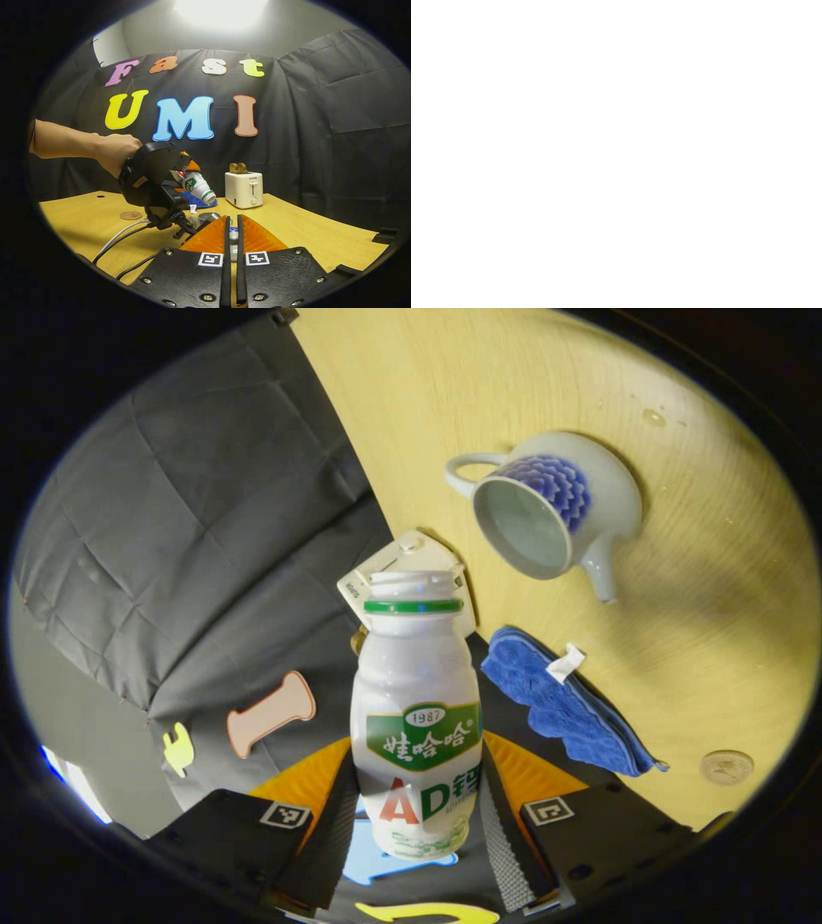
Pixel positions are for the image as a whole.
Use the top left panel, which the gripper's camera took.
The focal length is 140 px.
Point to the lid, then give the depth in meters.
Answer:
(233, 234), 0.089 meters

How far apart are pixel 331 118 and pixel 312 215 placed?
1.754ft

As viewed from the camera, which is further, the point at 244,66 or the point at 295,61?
the point at 244,66

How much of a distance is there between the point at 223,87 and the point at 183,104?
325 millimetres

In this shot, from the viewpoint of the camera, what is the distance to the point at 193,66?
36.21 inches

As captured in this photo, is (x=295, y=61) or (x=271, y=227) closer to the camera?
(x=271, y=227)

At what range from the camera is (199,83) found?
869mm

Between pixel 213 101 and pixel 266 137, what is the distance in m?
0.436

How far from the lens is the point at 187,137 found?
30.95 inches

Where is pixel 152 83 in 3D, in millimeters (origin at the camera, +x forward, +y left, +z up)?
(863, 430, 601)

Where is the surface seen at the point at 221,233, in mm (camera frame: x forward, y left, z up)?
(93, -10, -73)

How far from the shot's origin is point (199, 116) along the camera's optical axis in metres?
0.806

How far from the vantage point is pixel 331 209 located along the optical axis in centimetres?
36.2

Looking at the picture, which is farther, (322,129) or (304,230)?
(322,129)

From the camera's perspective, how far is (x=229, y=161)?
0.785 metres

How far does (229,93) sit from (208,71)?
0.307 m

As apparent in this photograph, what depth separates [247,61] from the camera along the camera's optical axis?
0.949m

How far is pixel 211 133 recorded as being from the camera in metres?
0.791
